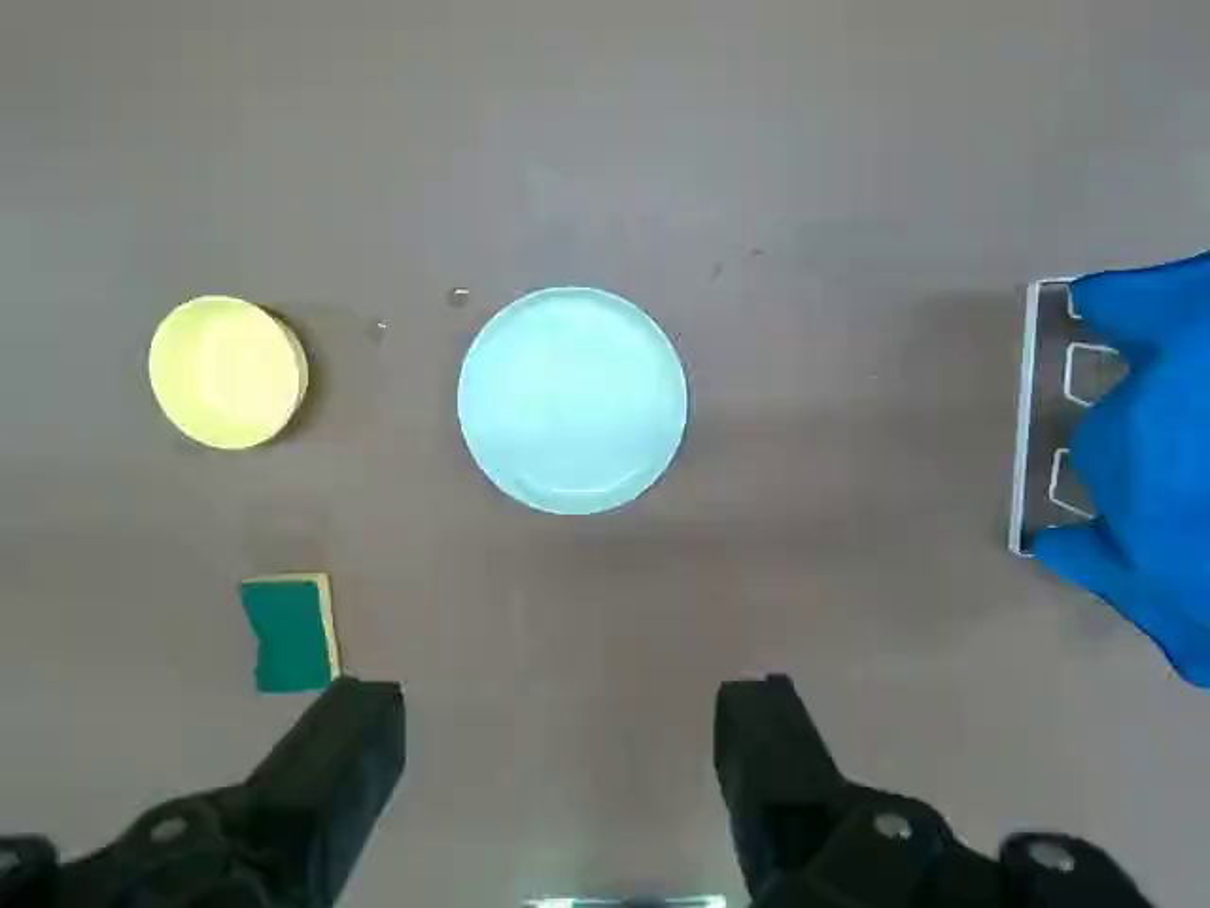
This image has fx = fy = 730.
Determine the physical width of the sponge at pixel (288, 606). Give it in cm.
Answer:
roughly 7.1 cm
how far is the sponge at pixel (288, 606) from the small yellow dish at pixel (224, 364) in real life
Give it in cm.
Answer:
Roughly 21.7 cm.
